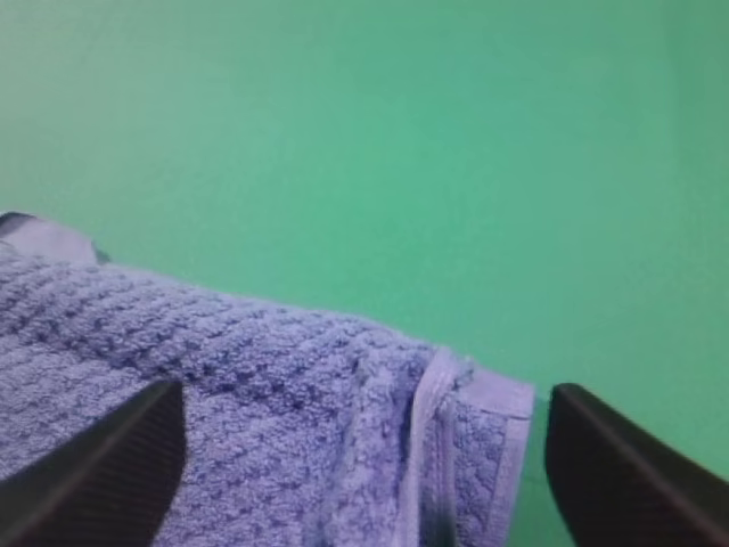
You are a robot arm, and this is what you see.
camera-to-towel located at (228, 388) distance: 10.1 inches.
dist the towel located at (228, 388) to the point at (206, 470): 1.2 inches.
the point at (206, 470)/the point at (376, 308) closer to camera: The point at (206, 470).
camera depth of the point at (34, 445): 10.4 inches.
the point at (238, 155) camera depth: 13.3 inches.
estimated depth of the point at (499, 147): 13.1 inches.
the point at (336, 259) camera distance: 12.2 inches.
